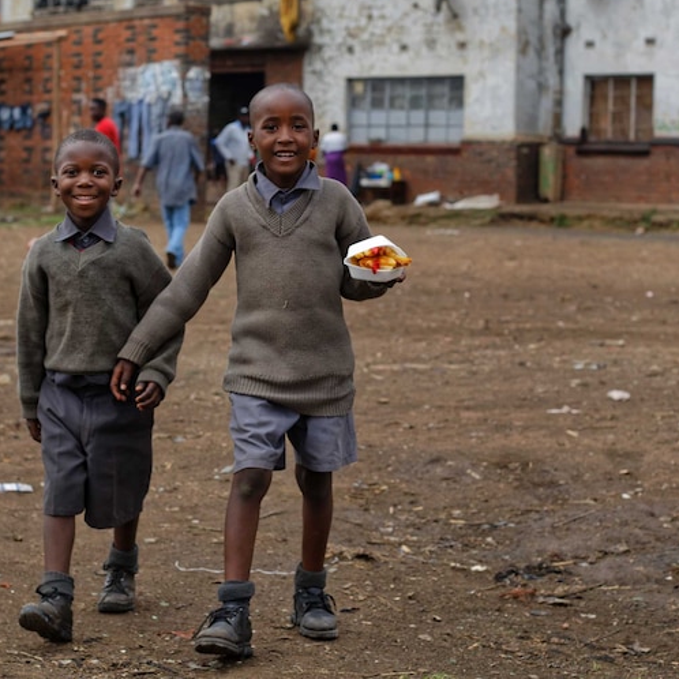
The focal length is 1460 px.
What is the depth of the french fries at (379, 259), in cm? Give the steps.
Edge pixels: (348, 257), (411, 260)
Real size ~ 18.1 cm
Size in pixels = sqrt((411 - 348)**2 + (260 - 257)**2) = 63 px
Depth = focal length * real size / size in pixels = 1460 * 18.1 / 63 = 419.5 cm
